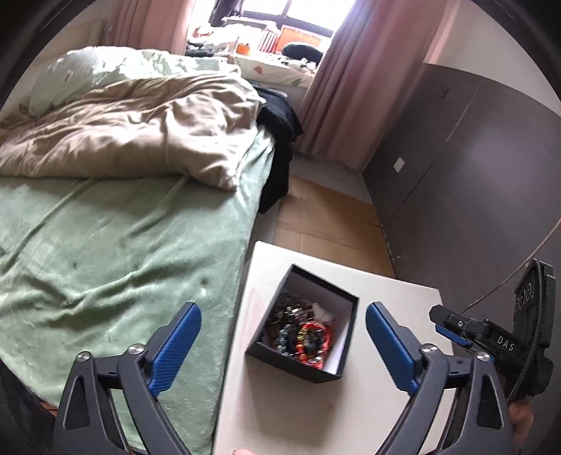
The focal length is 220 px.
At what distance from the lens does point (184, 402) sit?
17.5 cm

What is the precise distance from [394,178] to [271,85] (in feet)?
3.623

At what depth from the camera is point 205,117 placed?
1.495 ft

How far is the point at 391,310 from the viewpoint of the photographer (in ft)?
1.141

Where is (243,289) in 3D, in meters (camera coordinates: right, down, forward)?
(-0.054, 0.066, 0.299)

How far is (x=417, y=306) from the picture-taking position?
370 mm

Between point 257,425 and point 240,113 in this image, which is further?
point 240,113

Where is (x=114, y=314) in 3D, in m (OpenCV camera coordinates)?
(-0.216, 0.092, 0.205)

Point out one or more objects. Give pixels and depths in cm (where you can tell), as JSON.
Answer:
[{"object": "beige duvet", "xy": [140, 129], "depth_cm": 36.0}, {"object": "black box", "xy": [304, 323], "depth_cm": 24.8}, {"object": "bright window", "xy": [280, 17]}, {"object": "grey wardrobe", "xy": [455, 168], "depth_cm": 73.5}, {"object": "white table", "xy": [382, 298]}]

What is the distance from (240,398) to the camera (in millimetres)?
198

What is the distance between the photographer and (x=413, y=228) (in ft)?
3.288

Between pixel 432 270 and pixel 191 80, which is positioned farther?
pixel 432 270

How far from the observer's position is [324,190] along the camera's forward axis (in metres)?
1.384

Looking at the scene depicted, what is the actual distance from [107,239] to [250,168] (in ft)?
1.184

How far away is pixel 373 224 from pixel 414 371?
4.492ft

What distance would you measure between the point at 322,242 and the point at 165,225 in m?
0.849

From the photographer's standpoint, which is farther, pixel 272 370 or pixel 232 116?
pixel 232 116

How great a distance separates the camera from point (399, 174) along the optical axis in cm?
121.3
